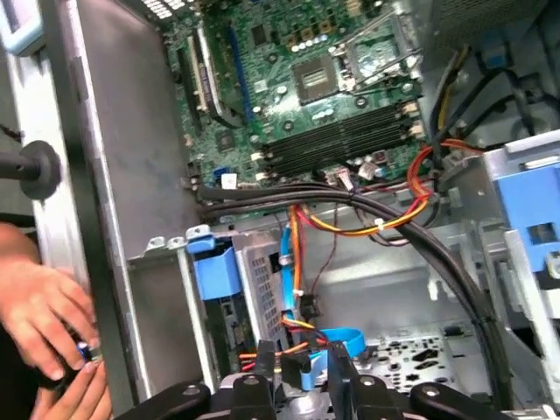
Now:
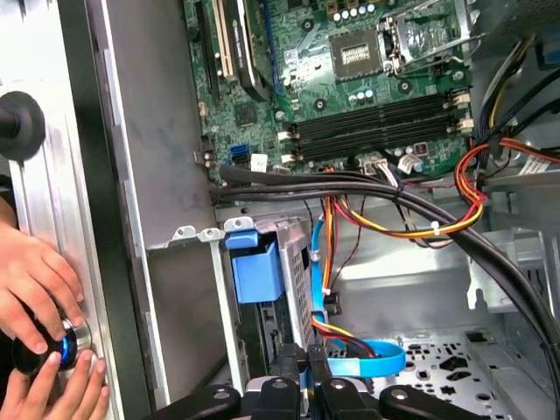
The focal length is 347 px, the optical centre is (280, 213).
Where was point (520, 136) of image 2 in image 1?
[472, 136]
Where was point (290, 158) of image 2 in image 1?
[264, 176]
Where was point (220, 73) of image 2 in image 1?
[200, 107]
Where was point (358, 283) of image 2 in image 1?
[338, 287]
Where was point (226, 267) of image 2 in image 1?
[192, 270]
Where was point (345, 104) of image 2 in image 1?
[309, 123]
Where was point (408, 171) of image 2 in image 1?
[369, 178]
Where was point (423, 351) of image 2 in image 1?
[401, 347]
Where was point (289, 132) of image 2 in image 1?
[261, 153]
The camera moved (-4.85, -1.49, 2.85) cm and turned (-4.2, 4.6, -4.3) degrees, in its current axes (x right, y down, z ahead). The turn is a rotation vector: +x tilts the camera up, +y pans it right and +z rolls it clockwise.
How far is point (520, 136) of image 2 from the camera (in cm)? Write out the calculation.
Match in image 1: (472, 136)
Lens distortion: small
Without the rotation = (472, 136) rotated by (4.2, -4.6, 4.3) degrees = (446, 126)
Shift in x = 446 - 520 = -74 px
Pixels from centre = 446 - 280 = 166 px
Depth = (focal length · move right - pixels from centre · move ahead) / shift = (347 · (-4.85) - 166 · 2.85) / (-74) = (-1682.95 - 473.1) / (-74) = -2156.05 / (-74) = 29.1 cm
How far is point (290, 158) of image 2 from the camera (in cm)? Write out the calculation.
Match in image 1: (264, 176)
Lens distortion: small
Without the rotation = (264, 176) rotated by (4.2, -4.6, 4.3) degrees = (239, 148)
Shift in x = 239 - 290 = -51 px
Pixels from centre = 239 - 280 = -41 px
Depth = (focal length · move right - pixels from centre · move ahead) / shift = (347 · (-4.85) - (-41) · 2.85) / (-51) = (-1682.95 - (-116.85)) / (-51) = -1566.1 / (-51) = 30.7 cm
